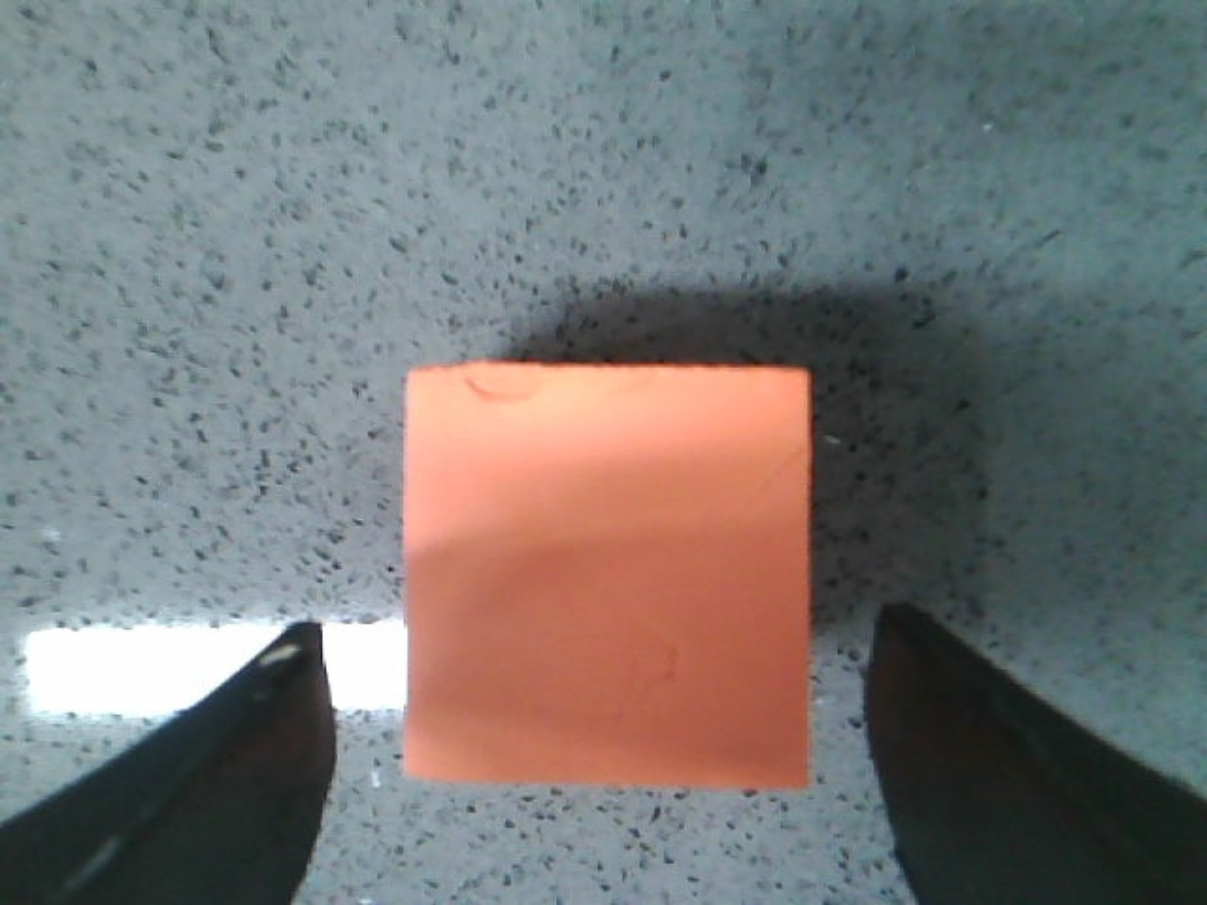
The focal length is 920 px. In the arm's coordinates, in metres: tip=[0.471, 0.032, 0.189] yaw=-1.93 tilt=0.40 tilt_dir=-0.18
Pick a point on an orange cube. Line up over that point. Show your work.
Orange cube: pixel (606, 517)
Spot straight below the gripper: (617, 678)
Error right in the picture ≈ 0.000 m
Error up in the picture ≈ 0.021 m
Picture right, in the arm's axes = (cos(yaw), sin(yaw)) = (cos(-1.93), sin(-1.93)) = (-0.352, -0.936)
Picture up, in the arm's axes = (-sin(yaw), cos(yaw)) = (0.936, -0.352)
Move = error right × picture right + error up × picture up = 0.000 × (-0.352, -0.936) + 0.021 × (0.936, -0.352) = (0.020, -0.007) m
Goal = tip + move = (0.471, 0.032) + (0.020, -0.007) = (0.491, 0.025) m
Length of the move = √(0.020² + (-0.007)²) = 0.021 m
Lined up before the move (within 0.02 m)? 0.021 ≥ 0.02, so no
